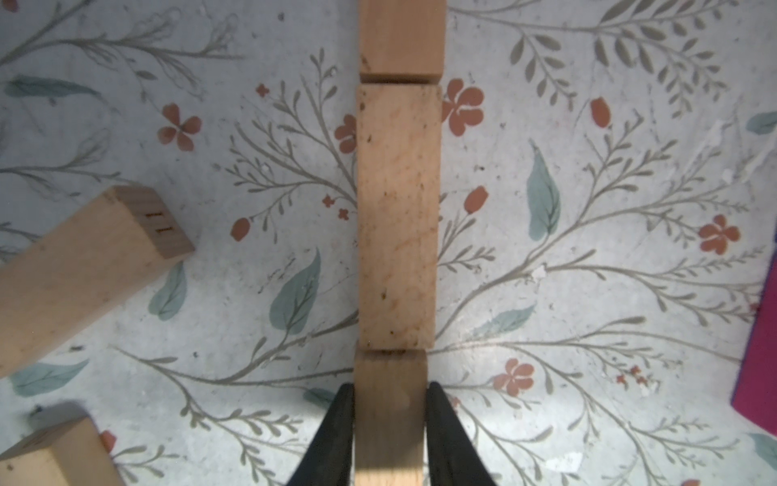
Lining up the fingers on the plain tan wooden bar at <389, 373> means moving them 0 millimetres right and 14 millimetres up.
According to the wrist camera, the plain tan block at <119, 241> sits relative to the claw's center line at 52 millimetres up.
The fingertips would draw even with the plain tan block at <119, 241> after a forward move of 10 millimetres.
Horizontally, the plain tan block at <119, 241> is offset from the gripper to the left.
Along the camera's viewing axis, the plain tan wooden bar at <389, 373> is 87 millimetres out.
